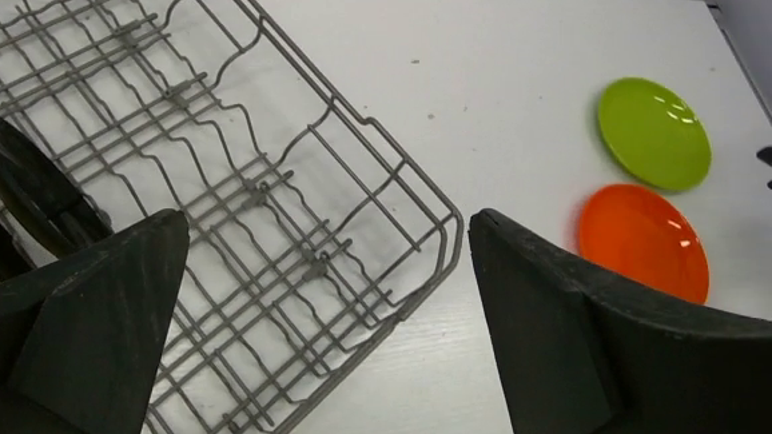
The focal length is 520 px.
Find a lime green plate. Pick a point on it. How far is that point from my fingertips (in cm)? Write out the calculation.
Where the fingertips would meet: pixel (327, 217), depth ≈ 14.9 cm
Lime green plate: pixel (655, 135), depth ≈ 62.4 cm
Ahead = object depth − fingertip depth = 62.4 − 14.9 = 47.5 cm
Right of the fingertips ≈ 37.5 cm
Down from the fingertips ≈ -4.6 cm
Straight-line distance = √(ahead² + right² + down²) = √(47.5² + 37.5² + (-4.6)²) = 60.7 cm
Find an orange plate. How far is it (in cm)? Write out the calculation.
Pixel: (631, 231)
Edge pixels: (583, 209), (705, 262)
Span in the image = √((705 − 583)² + (262 − 209)²) = 133 px
Actual span ≈ 14.3 cm
Depth = focal length × actual span / span in the image = 520 × 14.3 / 133 = 55.9 cm
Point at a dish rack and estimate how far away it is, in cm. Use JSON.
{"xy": [96, 24], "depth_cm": 50.9}
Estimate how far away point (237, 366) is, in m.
0.40
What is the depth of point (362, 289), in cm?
45.7
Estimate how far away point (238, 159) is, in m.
0.48
